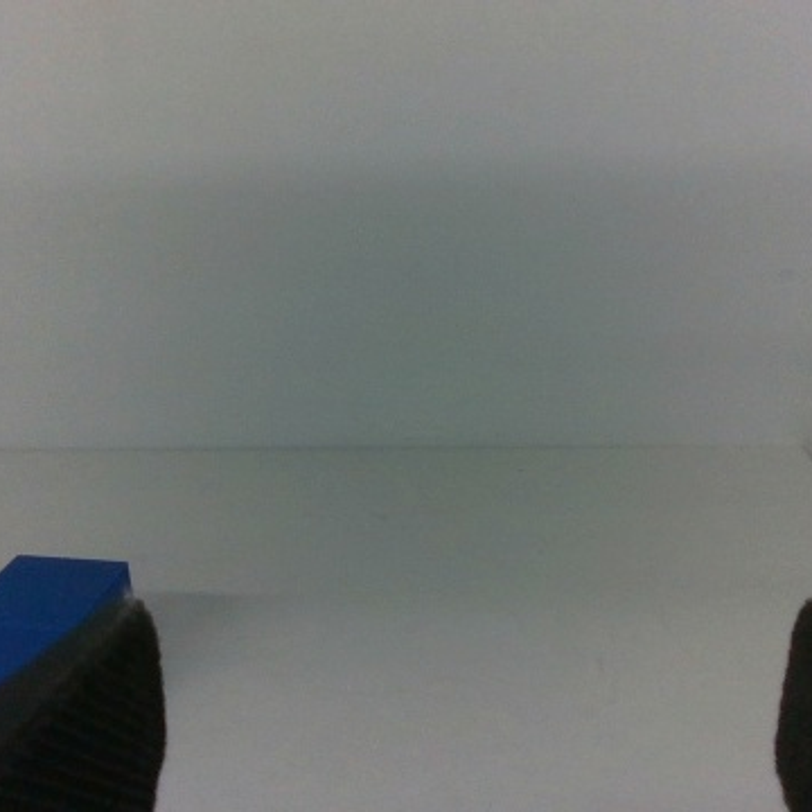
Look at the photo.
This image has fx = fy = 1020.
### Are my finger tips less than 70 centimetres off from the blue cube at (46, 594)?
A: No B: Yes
B

